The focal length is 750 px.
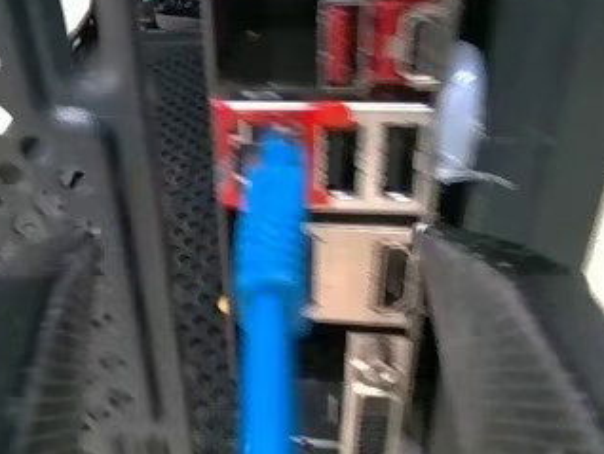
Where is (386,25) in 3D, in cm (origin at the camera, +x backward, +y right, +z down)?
(-10.8, 1.2, -2.9)

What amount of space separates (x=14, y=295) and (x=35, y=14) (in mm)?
42

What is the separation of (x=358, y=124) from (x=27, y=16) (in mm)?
52

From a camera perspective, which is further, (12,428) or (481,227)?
(481,227)

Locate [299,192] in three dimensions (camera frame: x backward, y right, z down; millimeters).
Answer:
(-114, -1, -5)

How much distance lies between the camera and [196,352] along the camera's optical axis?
143mm

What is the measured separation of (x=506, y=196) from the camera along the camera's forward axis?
124 millimetres

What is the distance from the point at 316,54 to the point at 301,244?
0.030 metres

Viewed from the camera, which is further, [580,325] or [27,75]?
[27,75]

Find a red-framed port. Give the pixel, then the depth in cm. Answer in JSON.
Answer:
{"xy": [253, 152], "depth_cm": 11.9}

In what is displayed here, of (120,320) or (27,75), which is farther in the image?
(120,320)

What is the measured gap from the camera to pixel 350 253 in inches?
5.06

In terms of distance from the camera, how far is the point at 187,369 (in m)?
0.145

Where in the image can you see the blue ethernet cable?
(266,297)

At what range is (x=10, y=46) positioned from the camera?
0.102m

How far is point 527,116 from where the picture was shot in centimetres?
11.5

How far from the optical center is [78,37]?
10.7cm

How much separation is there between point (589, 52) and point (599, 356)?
0.053 m

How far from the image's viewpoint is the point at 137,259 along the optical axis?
0.127 metres
